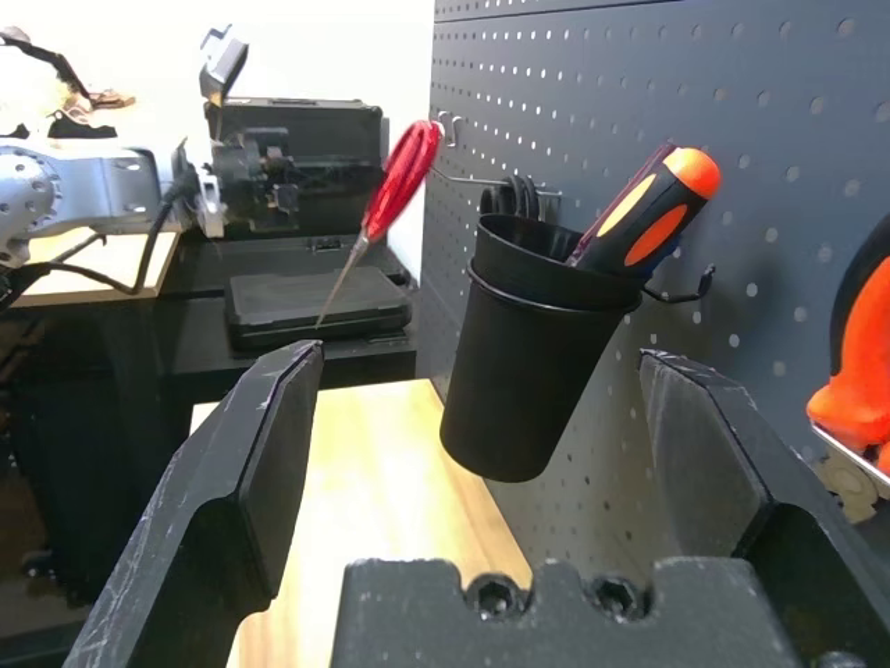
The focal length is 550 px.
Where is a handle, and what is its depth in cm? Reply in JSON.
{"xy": [641, 228], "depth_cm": 21.8}
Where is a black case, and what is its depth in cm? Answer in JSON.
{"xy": [273, 312], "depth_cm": 97.1}
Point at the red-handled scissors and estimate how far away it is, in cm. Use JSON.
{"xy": [409, 163], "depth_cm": 34.0}
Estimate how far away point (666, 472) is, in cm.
11.0
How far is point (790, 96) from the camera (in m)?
0.212
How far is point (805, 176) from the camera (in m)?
0.208
